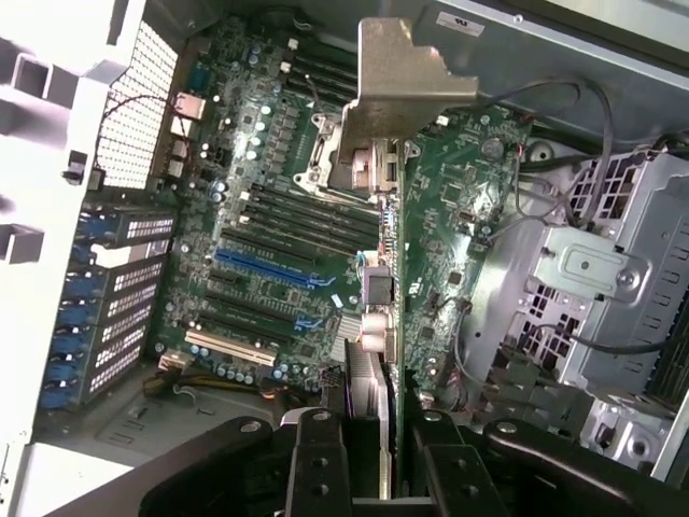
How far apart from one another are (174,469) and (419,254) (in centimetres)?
33.7

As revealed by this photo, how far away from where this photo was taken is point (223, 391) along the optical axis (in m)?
0.397

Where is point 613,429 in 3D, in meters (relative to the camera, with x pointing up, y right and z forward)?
(-0.130, 0.211, 0.328)

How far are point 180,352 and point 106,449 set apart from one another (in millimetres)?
130

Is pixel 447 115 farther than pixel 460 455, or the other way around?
pixel 447 115

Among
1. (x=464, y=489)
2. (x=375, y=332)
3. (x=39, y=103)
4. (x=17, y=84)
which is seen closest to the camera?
(x=464, y=489)

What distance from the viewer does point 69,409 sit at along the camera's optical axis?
11.84 inches

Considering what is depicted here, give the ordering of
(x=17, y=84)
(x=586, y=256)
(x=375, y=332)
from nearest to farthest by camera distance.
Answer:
1. (x=375, y=332)
2. (x=586, y=256)
3. (x=17, y=84)

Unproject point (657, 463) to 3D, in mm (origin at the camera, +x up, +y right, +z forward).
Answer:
(-134, 211, 282)

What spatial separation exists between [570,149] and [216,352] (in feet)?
1.293

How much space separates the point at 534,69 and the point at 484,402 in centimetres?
26.5

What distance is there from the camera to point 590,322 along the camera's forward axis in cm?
33.3

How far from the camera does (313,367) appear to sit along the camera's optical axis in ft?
1.350

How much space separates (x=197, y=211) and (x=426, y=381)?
27.3 centimetres

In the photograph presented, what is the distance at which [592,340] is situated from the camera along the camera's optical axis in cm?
33.3

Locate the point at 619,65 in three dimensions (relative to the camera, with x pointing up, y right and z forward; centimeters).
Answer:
(11.5, 15.9, 24.2)

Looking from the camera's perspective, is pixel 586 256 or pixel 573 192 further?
pixel 573 192

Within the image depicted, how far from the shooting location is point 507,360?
0.362 metres

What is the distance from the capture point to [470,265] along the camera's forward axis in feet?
1.320

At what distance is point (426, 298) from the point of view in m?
0.405

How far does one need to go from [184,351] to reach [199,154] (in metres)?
0.186

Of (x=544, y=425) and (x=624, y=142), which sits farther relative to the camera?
(x=624, y=142)

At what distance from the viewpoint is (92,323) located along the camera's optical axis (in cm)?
29.3
